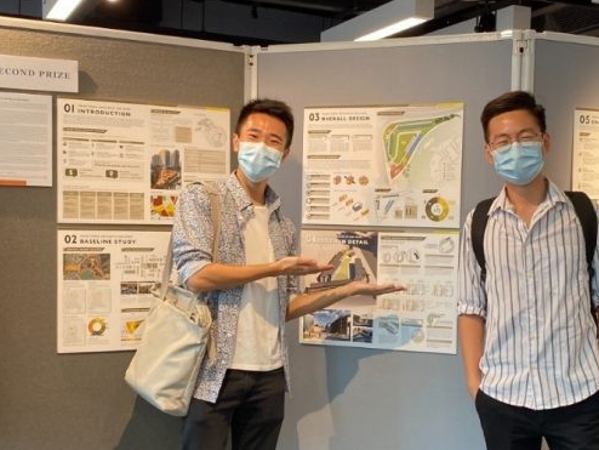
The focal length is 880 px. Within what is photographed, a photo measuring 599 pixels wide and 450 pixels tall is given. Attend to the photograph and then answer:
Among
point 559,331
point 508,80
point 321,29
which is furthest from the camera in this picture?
point 321,29

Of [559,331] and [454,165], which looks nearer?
[559,331]

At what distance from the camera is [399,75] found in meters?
3.12

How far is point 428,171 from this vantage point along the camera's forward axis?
3063mm

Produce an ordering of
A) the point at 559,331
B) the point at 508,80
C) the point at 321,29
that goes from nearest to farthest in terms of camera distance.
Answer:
the point at 559,331 < the point at 508,80 < the point at 321,29

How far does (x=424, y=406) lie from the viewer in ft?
10.1

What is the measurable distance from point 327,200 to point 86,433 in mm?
1171

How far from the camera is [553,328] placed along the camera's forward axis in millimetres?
2464

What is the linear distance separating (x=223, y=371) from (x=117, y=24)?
515cm

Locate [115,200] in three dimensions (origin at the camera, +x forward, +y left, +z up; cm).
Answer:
(311, 63, 8)

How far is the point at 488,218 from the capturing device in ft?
8.74

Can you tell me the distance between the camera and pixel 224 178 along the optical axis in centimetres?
299

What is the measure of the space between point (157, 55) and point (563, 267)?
1594 mm

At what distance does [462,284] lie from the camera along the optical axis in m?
2.73

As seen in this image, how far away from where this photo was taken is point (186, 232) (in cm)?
276

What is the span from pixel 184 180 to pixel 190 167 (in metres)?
0.05

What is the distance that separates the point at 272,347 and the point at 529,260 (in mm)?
873

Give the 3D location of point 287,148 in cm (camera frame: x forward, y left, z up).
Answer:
(292, 3, 25)

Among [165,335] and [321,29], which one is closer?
[165,335]

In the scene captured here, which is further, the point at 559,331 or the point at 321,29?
the point at 321,29

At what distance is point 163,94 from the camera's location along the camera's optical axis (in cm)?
318

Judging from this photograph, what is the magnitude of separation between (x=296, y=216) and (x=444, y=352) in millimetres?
723

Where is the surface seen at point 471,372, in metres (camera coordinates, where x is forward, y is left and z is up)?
(2.68, -0.53, -0.46)
